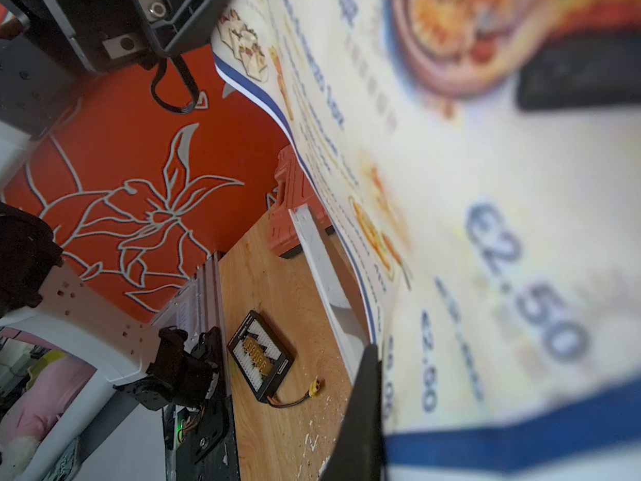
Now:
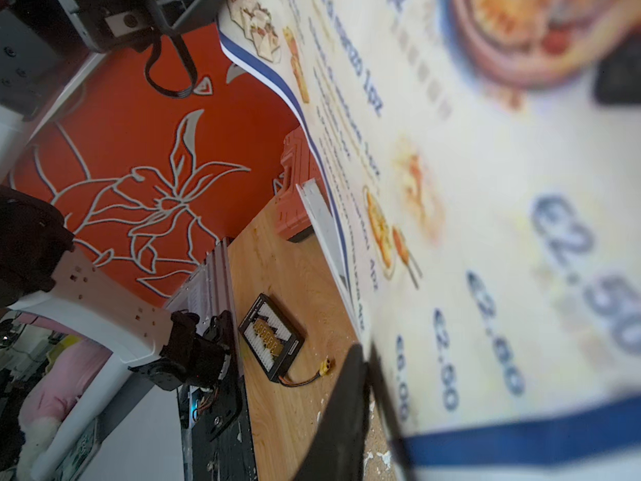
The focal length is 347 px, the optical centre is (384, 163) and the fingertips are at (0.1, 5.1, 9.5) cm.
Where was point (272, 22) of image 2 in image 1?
[259, 43]
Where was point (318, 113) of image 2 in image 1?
[301, 130]
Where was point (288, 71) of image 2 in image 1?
[275, 89]
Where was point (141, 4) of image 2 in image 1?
[137, 28]
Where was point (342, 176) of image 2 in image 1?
[328, 191]
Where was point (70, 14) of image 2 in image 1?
[69, 38]
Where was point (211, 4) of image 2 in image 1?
[202, 26]
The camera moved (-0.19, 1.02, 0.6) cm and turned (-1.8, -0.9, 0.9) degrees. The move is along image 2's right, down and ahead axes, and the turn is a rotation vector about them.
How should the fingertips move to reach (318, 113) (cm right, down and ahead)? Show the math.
Same point in image 1: (301, 130)
Lens distortion: small, but non-square pixels can throw off triangulation
Depth ≈ 15.1 cm
Right of the camera ≈ -2.9 cm
Down from the camera ≈ -2.0 cm
From the fingertips = (right, down, depth) − fingertips = (-2.9, -2.0, 15.1) − (0.1, 5.1, 9.5) = (-3.0, -7.1, 5.6) cm
If I closed now, would that point be between the fingertips? no
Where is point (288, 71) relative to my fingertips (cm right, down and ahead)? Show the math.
Same point in image 1: (275, 89)
Lens distortion: small, but non-square pixels can throw off triangulation
Depth ≈ 17.1 cm
Right of the camera ≈ -4.7 cm
Down from the camera ≈ -4.2 cm
From the fingertips = (right, down, depth) − fingertips = (-4.7, -4.2, 17.1) − (0.1, 5.1, 9.5) = (-4.8, -9.3, 7.6) cm
If I closed now, would that point be between the fingertips? no
